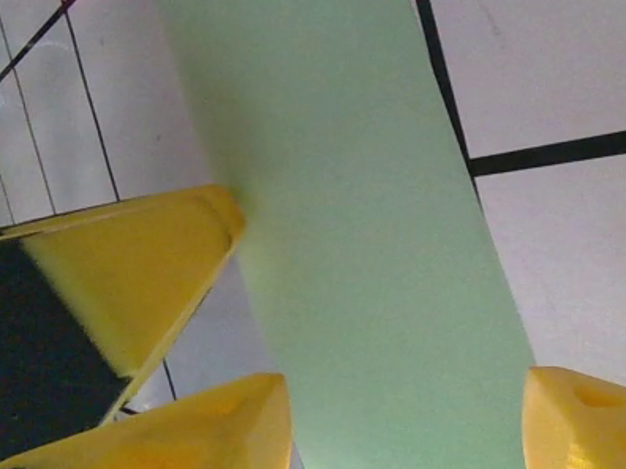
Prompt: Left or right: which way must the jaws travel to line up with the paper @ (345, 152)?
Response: From the hand's current position, the paper @ (345, 152) is to the left.

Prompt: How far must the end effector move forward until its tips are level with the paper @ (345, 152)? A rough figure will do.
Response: Measured along the approach axis, the fingertips are short of the paper @ (345, 152) by 8 centimeters.

